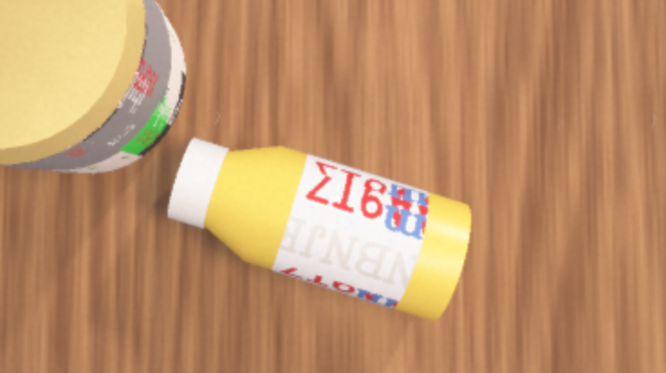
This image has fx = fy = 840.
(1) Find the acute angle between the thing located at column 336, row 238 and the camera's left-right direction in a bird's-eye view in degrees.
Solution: 17°
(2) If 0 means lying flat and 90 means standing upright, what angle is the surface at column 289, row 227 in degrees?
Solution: 13°
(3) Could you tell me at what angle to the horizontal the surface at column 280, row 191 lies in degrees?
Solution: 16°
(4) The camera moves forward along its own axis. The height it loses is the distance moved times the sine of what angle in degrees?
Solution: 86°
